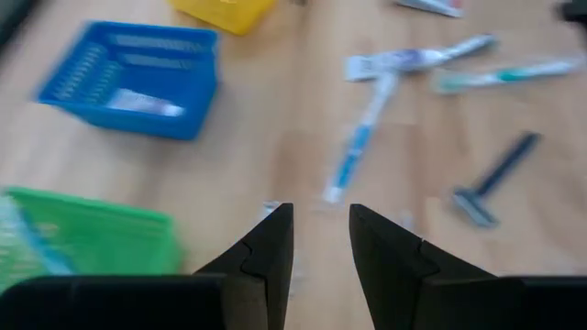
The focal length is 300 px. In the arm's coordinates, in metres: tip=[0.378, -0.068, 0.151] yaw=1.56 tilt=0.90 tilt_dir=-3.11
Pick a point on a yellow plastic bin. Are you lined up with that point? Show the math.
Yellow plastic bin: pixel (235, 15)
Where the gripper would land if lowered vertically: (318, 289)
Offset right in the image ≈ -0.086 m
Offset up in the image ≈ 0.290 m
Image right, in the arm's axes = (cos(yaw), sin(yaw)) = (cos(1.56), sin(1.56)) = (0.011, 1.000)
Image up, in the arm's axes = (-sin(yaw), cos(yaw)) = (-1.000, 0.011)
Move = offset right · image right + offset up · image up = -0.086 · (0.011, 1.000) + 0.290 · (-1.000, 0.011) = (-0.291, -0.083) m
New position = tip + move = (0.378, -0.068) + (-0.291, -0.083) = (0.087, -0.151) m
Length of the move = √((-0.291)² + (-0.083)²) = 0.303 m
Lined up (within 0.02 m)? 0.303 ≥ 0.02, so no
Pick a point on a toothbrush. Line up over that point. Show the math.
Toothbrush: pixel (386, 82)
Where the gripper would land if lowered vertically: (318, 289)
Offset right in the image ≈ 0.079 m
Offset up in the image ≈ 0.199 m
Image right, in the arm's axes = (cos(yaw), sin(yaw)) = (cos(1.56), sin(1.56)) = (0.011, 1.000)
Image up, in the arm's axes = (-sin(yaw), cos(yaw)) = (-1.000, 0.011)
Move = offset right · image right + offset up · image up = 0.079 · (0.011, 1.000) + 0.199 · (-1.000, 0.011) = (-0.198, 0.081) m
New position = tip + move = (0.378, -0.068) + (-0.198, 0.081) = (0.180, 0.013) m
Length of the move = √((-0.198)² + 0.081²) = 0.214 m
Lined up before moving (within 0.02 m)? 0.214 ≥ 0.02, so no
